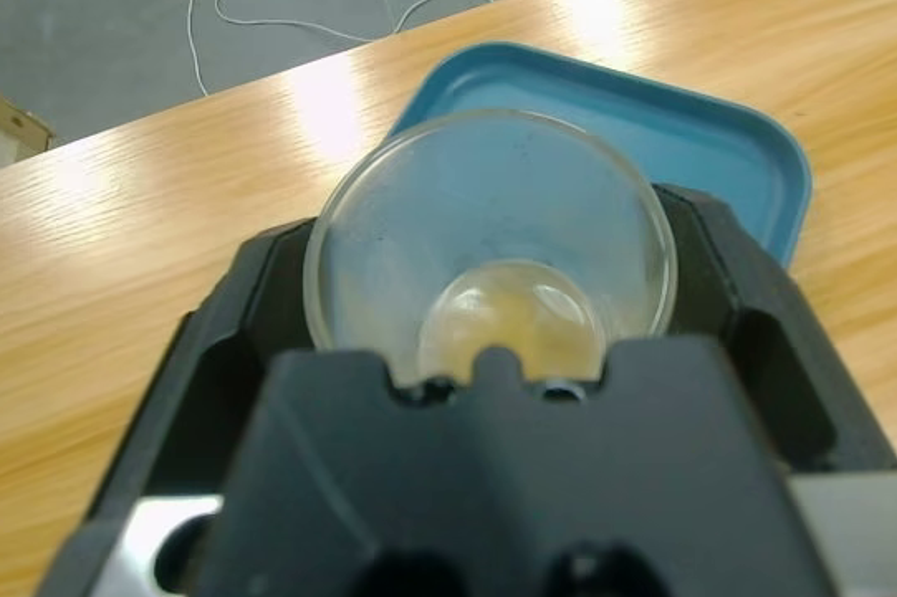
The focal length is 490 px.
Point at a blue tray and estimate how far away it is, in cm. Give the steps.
Position in the image: (687, 139)
Endpoints: (430, 73), (808, 200)
Size in the image = √((808 - 430)² + (200 - 73)²) = 399 px
Actual size ≈ 16.9 cm
Depth = focal length × actual size / size in the image = 490 × 16.9 / 399 = 20.8 cm
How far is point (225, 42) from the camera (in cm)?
144.8
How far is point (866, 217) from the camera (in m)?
0.19
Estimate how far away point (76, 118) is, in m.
1.43
